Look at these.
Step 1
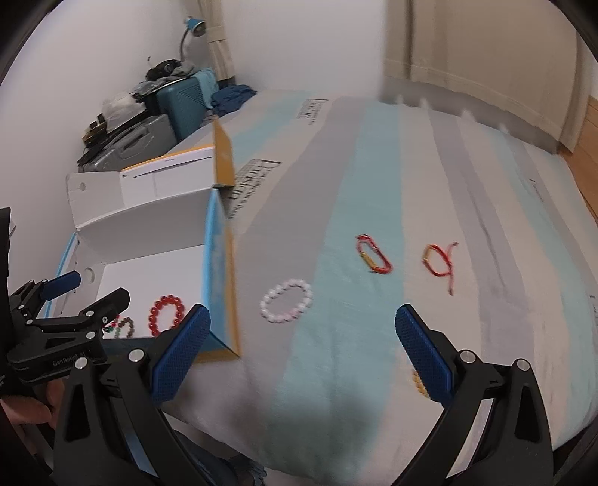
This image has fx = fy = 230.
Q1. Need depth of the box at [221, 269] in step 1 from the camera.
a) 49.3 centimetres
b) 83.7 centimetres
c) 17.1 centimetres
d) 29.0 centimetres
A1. d) 29.0 centimetres

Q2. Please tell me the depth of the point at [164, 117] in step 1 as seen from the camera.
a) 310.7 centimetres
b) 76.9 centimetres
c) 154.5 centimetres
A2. b) 76.9 centimetres

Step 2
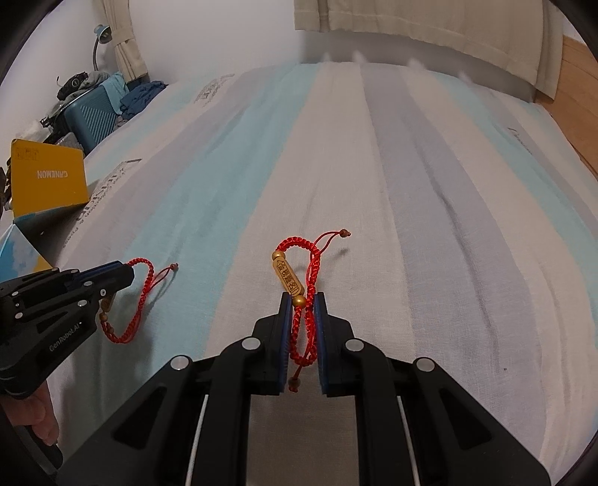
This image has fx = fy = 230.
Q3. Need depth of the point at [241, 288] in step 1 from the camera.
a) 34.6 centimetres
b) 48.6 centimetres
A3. a) 34.6 centimetres

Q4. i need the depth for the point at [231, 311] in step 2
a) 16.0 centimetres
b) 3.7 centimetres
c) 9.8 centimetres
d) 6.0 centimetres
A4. a) 16.0 centimetres

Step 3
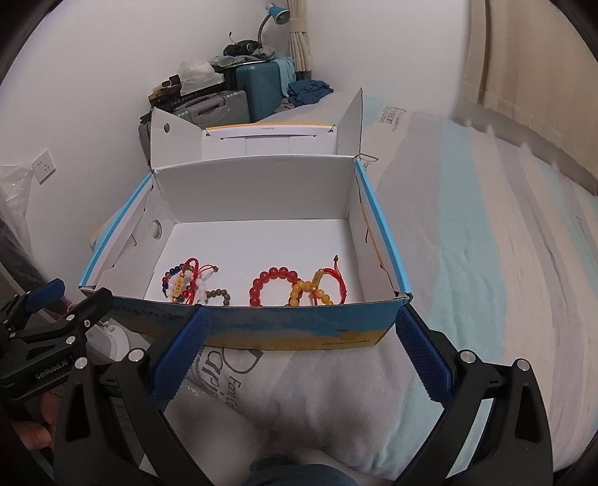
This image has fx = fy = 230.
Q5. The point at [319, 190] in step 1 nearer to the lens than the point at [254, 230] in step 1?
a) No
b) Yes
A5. a) No

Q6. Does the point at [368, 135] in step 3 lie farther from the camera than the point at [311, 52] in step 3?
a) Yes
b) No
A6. b) No

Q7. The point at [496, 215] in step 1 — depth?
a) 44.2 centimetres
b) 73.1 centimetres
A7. a) 44.2 centimetres

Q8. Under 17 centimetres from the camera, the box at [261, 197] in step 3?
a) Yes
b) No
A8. b) No

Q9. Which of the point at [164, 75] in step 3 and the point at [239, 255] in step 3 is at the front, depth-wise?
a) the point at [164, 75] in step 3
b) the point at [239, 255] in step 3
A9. b) the point at [239, 255] in step 3

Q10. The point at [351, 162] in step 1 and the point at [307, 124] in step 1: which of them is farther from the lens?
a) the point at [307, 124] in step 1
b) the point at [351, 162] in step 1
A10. a) the point at [307, 124] in step 1

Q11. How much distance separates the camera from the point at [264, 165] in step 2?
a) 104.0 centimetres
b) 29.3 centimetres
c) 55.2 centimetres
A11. b) 29.3 centimetres

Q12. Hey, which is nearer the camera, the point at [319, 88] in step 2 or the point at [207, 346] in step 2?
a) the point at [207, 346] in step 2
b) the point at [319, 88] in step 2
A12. a) the point at [207, 346] in step 2

